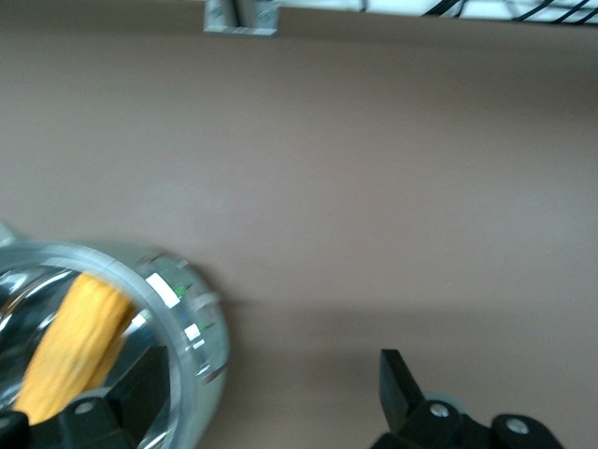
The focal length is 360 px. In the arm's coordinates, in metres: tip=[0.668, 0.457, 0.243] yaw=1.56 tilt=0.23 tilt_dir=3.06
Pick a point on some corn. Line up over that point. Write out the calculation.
Corn: pixel (69, 340)
Where the gripper would land: (286, 303)
Offset right in the picture: about -0.183 m
Offset up in the picture: about -0.020 m
Picture right, in the arm's axes = (cos(yaw), sin(yaw)) = (cos(1.56), sin(1.56)) = (0.011, 1.000)
Picture up, in the arm's axes = (-sin(yaw), cos(yaw)) = (-1.000, 0.011)
Move = offset right * picture right + offset up * picture up = -0.183 * (0.011, 1.000) + (-0.020) * (-1.000, 0.011) = (0.018, -0.183) m
Target = tip + move = (0.668, 0.457) + (0.018, -0.183) = (0.686, 0.274) m
Distance to move = sqrt(0.018^2 + (-0.183)^2) = 0.184 m
Lined up before the move (within 0.02 m)? 0.184 >= 0.02, so no
